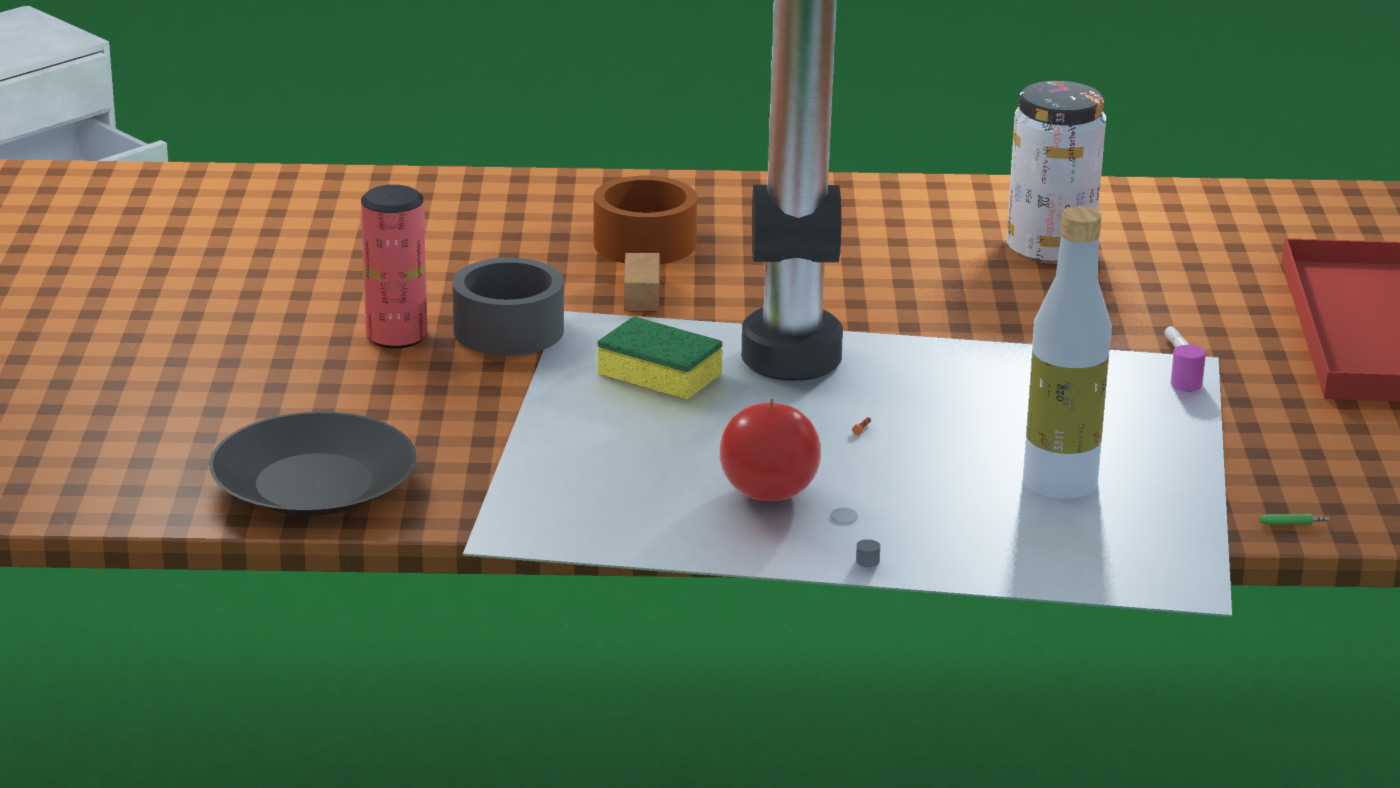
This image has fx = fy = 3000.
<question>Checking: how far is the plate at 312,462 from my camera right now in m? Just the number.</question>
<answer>2.39</answer>
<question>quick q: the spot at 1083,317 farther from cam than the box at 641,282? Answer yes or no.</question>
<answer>No</answer>
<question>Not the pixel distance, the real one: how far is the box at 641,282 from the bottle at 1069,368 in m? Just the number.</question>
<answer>0.48</answer>
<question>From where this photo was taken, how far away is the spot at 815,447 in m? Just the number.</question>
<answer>2.33</answer>
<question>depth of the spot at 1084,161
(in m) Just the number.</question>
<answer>2.71</answer>
